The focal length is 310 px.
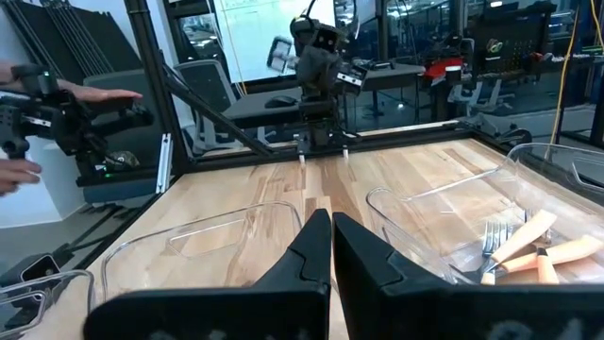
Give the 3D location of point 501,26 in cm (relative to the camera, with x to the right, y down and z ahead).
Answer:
(128.3, -94.5, 200.4)

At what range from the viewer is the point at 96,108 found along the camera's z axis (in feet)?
2.598

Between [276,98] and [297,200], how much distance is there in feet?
2.287

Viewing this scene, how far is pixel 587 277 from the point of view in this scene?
303 millimetres

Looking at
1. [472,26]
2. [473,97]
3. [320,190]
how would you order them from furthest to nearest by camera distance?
[473,97], [472,26], [320,190]

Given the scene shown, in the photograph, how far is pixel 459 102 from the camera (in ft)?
11.267

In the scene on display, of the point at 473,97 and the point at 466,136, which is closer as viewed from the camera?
the point at 466,136

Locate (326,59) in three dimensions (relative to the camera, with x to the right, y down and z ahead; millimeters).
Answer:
(31, -185, 511)

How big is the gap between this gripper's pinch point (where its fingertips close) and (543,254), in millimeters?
328

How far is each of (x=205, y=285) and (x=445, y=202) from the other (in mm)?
368

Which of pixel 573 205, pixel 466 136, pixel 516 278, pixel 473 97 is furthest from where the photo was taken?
pixel 473 97

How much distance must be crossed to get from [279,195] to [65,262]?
0.337 meters

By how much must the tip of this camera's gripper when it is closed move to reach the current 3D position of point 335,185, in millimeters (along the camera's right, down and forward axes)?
(43, 12, 483)

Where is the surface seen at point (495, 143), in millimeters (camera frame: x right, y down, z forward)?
(400, -56, 646)

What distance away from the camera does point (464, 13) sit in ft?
10.230

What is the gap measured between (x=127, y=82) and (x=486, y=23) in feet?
7.711

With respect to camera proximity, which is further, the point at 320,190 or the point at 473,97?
the point at 473,97

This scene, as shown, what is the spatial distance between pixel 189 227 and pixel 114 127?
20.80 inches

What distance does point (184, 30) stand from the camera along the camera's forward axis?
133.77 inches

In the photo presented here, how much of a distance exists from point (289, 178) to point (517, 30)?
2183mm

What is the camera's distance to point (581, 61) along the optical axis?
7.165 feet

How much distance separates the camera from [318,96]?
28.03 inches

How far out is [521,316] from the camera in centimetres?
3.6

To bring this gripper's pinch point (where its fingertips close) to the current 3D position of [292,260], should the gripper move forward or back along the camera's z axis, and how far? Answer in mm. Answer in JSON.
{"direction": "back", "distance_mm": 41}

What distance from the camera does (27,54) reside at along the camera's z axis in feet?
7.797

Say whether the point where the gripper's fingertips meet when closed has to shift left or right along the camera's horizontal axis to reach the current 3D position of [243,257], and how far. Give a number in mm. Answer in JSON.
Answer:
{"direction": "left", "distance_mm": 97}

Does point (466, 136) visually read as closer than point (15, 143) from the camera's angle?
No
